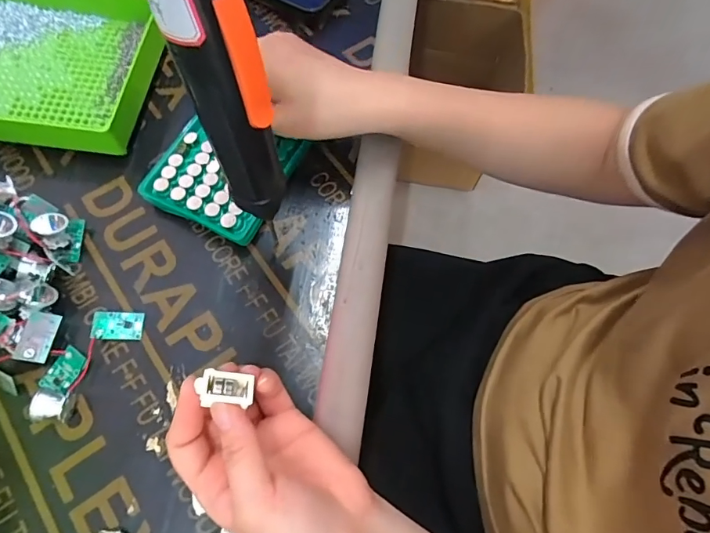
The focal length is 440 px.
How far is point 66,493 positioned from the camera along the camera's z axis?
0.902ft

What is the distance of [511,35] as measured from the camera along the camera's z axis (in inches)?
41.84

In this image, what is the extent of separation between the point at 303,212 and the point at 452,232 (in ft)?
0.88

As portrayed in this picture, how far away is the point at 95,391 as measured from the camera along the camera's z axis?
298 mm

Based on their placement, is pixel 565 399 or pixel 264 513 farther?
pixel 565 399

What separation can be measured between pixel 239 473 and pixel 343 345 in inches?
4.50

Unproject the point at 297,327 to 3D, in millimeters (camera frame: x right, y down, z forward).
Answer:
(-42, 44, 320)

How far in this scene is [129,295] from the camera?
32.3cm

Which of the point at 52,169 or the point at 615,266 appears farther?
the point at 615,266

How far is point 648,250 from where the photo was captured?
45.0 centimetres

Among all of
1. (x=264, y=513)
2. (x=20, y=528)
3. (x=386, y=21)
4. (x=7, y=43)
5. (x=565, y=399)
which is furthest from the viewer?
(x=386, y=21)

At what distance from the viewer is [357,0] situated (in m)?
0.44

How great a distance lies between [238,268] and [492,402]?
0.24 m

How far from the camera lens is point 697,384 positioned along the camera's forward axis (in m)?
0.26

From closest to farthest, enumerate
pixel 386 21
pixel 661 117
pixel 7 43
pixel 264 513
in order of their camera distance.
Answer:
pixel 264 513
pixel 661 117
pixel 7 43
pixel 386 21

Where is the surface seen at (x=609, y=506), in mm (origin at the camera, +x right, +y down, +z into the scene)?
(168, 159, 297)

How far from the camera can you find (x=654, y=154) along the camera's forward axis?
0.31m

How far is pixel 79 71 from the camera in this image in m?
0.38

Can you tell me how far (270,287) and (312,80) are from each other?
14.9cm

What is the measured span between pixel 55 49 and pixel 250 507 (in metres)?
0.41

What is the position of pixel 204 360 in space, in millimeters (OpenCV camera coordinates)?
(-105, 66, 309)

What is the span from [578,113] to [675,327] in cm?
17.8
